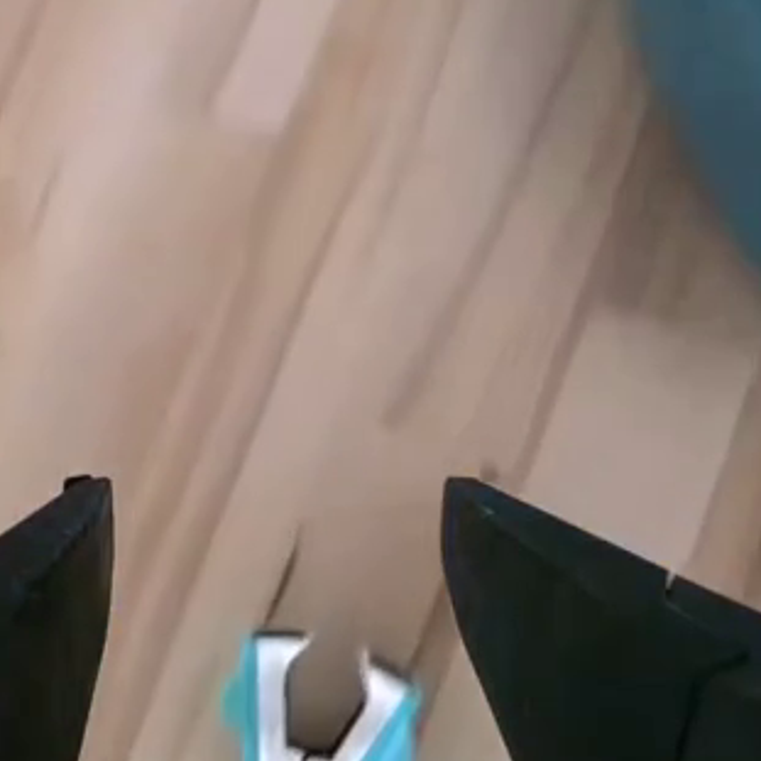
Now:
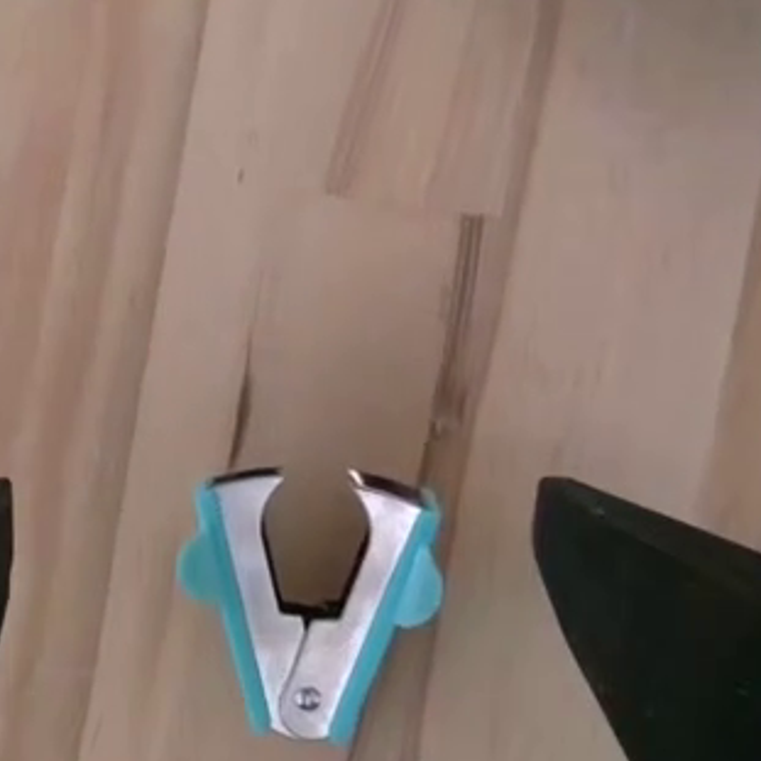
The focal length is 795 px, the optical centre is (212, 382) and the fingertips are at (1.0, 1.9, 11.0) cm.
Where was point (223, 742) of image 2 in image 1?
out of view
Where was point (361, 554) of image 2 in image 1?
[357, 712]
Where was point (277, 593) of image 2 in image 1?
[287, 732]
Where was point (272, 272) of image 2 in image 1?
[330, 476]
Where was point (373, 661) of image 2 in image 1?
out of view
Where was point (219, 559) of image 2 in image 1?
[248, 695]
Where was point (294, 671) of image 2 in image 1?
out of view
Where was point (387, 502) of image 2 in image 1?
[384, 677]
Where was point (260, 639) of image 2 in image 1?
out of view
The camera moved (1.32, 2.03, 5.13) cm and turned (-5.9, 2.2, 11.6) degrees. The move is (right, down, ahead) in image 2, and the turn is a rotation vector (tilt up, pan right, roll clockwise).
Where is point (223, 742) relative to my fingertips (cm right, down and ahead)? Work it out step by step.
Match in image 1: out of view, so can't triangulate
Estimated depth ≈ 16.8 cm
Right of the camera = (x - centre x) · depth / focal length = (223 - 212) · 16.8 / 795 = 0.2 cm
Down from the camera = (y - centre y) · depth / focal length = (742 - 382) · 16.8 / 795 = 7.6 cm
Offset = (right, down, depth) - fingertips = (0.2, 7.6, 16.8) - (1.0, 1.9, 11.0) = (-0.8, 5.7, 5.8) cm
Between the fingers? no
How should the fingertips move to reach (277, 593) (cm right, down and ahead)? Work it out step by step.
Match in image 1: (287, 732)
Lens distortion: small
Corrected for the turn = (287, 732) rotated by (5.9, -2.2, -11.6) degrees = (312, 619)
Parallax in x = 312 - 277 = 35 px
Pixels from centre = 312 - 212 = 100 px
Depth = (focal length · move right - pixels from centre · move ahead) / parallax = (795 · 1.32 - 100 · 5.13) / 35 = (1049.4 - 513) / 35 = 536.4 / 35 = 15.3 cm
Right of the camera = (x - centre x) · depth / focal length = (277 - 212) · 15.3 / 795 = 1.3 cm
Down from the camera = (y - centre y) · depth / focal length = (593 - 382) · 15.3 / 795 = 4.1 cm
Offset = (right, down, depth) - fingertips = (1.3, 4.1, 15.3) - (1.0, 1.9, 11.0) = (0.3, 2.2, 4.3) cm
Between the fingers? no
